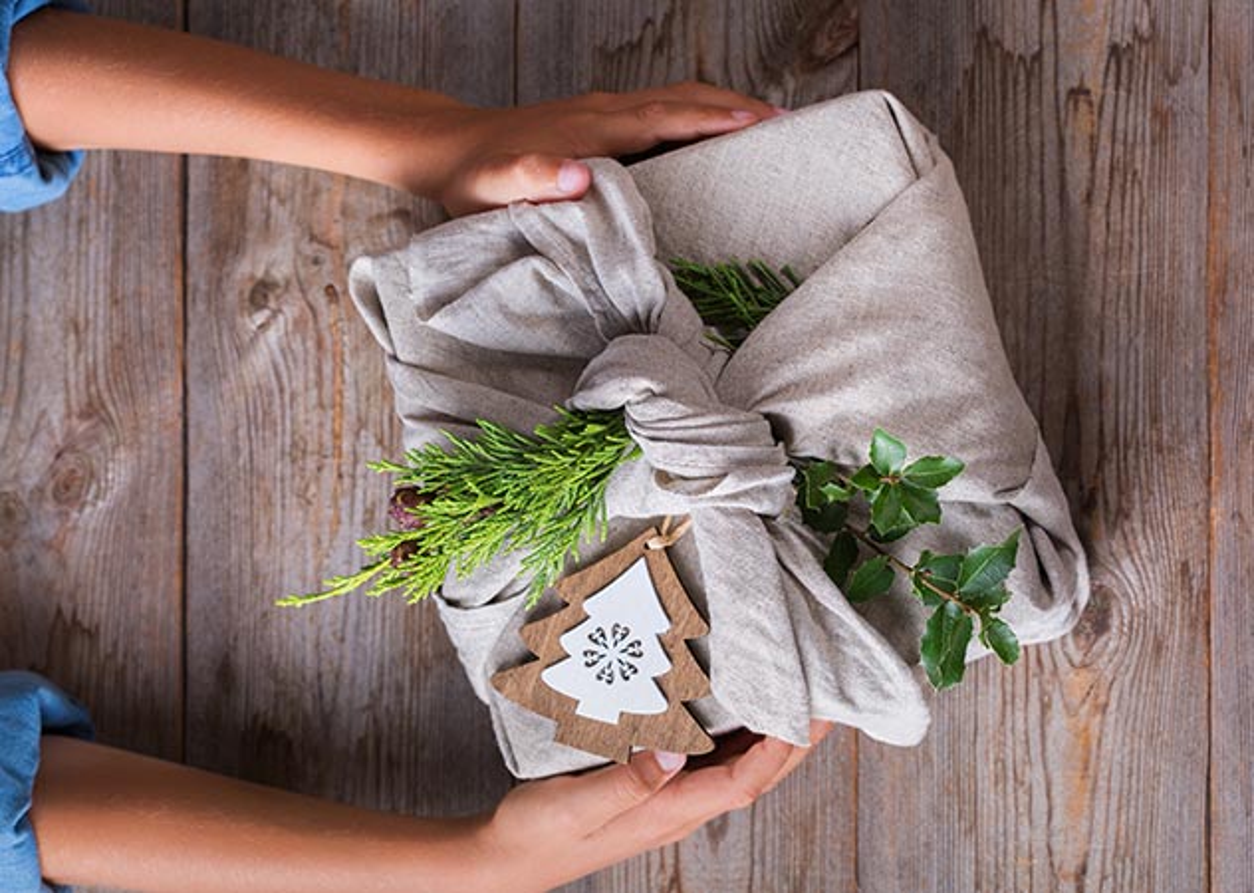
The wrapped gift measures twenty-nine centimetres across.
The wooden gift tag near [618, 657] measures eight centimetres across.
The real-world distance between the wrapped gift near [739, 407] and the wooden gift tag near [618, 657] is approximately eleven centimetres.
